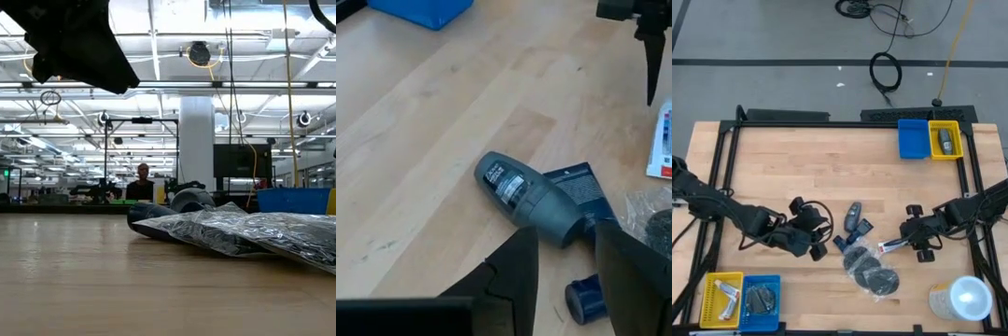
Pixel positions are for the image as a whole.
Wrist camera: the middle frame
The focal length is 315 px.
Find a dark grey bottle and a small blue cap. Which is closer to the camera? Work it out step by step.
Dark grey bottle: at (532, 198), depth ≈ 23.5 cm
Small blue cap: at (584, 297), depth ≈ 21.0 cm
Depths: 21.0 < 23.5
Closer to the camera: small blue cap
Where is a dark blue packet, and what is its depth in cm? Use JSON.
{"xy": [577, 184], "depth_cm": 27.7}
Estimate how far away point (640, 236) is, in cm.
25.9
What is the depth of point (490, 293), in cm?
6.0
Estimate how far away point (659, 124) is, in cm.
31.6
